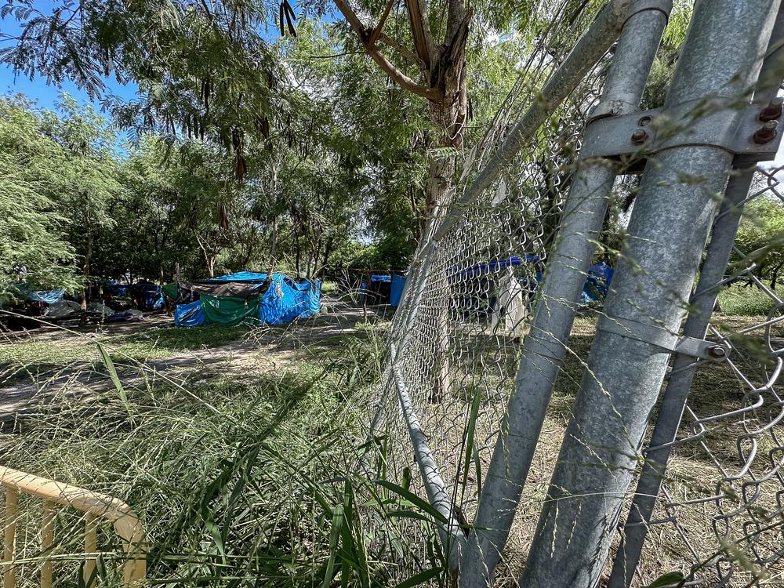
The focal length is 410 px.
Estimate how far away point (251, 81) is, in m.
5.07
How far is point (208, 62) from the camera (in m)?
4.79
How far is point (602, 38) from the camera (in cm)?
195.6
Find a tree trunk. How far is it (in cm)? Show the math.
Location: (443, 190)
Endpoints: (437, 400), (465, 30)
Apparent size = √((465 − 437)² + (400 − 30)²) = 371 px
True size ≈ 387.2 cm
Depth = focal length × true size / apparent size = 410 × 387.2 / 371 = 427.9 cm
